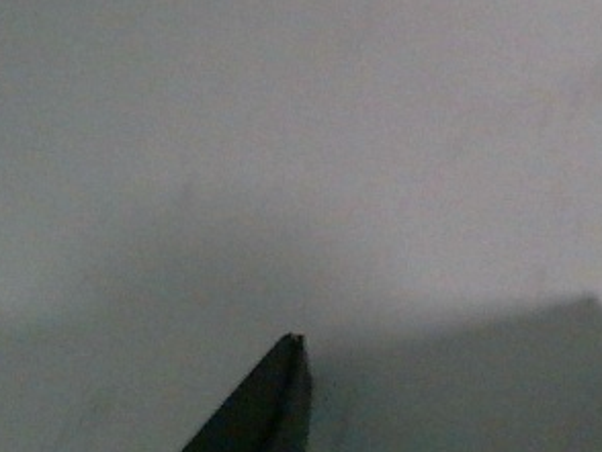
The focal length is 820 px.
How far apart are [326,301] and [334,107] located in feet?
0.088

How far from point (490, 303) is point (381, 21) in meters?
0.043

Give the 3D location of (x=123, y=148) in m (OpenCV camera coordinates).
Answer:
(-0.023, -0.011, 0.112)

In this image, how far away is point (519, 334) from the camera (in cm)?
10.4

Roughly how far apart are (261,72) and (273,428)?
2.04 inches

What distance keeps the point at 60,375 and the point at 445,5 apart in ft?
0.236

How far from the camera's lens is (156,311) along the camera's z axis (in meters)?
0.107

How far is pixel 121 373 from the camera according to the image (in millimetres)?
105

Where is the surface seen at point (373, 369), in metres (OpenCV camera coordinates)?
(0.009, 0.018, 0.104)

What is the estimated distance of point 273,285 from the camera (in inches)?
4.22

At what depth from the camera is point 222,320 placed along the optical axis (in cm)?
10.6

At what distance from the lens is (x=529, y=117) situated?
111 millimetres

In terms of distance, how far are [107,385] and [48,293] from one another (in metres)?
0.014

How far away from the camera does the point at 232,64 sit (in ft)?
0.376

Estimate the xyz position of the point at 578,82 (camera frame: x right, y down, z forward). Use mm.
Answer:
(40, -20, 112)

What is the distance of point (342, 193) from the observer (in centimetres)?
11.0

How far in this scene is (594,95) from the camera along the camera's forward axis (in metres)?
0.112
